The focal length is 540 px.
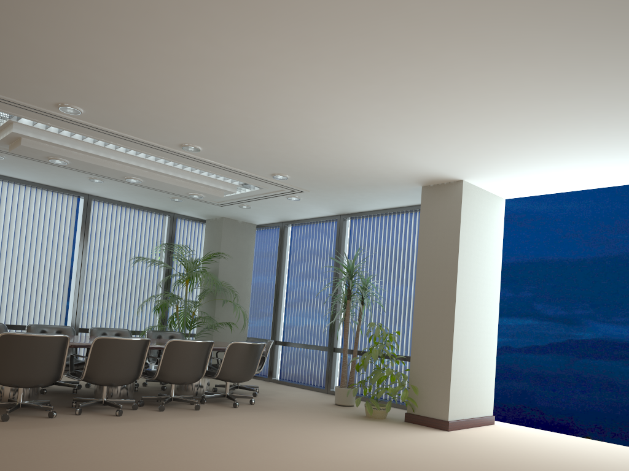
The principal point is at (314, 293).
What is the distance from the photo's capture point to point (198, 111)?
5.06 meters

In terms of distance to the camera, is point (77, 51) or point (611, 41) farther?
point (77, 51)

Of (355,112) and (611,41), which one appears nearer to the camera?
(611,41)

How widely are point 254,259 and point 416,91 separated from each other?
718 cm

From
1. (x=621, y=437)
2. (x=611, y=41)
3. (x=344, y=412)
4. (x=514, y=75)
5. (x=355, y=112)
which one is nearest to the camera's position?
(x=611, y=41)

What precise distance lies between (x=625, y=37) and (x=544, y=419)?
2991 cm

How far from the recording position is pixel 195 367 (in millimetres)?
6480

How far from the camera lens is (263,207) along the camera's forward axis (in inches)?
360

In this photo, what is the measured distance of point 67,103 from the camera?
5092mm

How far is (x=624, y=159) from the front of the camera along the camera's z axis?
5446 millimetres

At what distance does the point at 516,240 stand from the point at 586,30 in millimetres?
29607

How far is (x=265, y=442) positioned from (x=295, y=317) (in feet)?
16.2

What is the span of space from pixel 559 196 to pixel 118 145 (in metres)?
29.4

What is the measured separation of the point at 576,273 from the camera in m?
29.9

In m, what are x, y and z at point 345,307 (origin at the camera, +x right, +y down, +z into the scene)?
(0.46, 0.22, 8.05)

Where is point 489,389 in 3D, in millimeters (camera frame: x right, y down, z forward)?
(2311, 1276, 7137)

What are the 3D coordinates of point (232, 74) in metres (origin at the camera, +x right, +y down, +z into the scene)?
(-0.64, -1.71, 4.22)

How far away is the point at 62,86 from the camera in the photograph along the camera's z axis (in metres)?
4.71

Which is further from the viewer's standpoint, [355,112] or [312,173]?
[312,173]

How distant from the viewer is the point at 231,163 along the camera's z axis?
21.9 feet

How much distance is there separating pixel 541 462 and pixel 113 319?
7.33 metres

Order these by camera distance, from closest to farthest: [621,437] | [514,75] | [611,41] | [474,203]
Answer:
[611,41] → [514,75] → [474,203] → [621,437]

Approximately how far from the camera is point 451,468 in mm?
4672
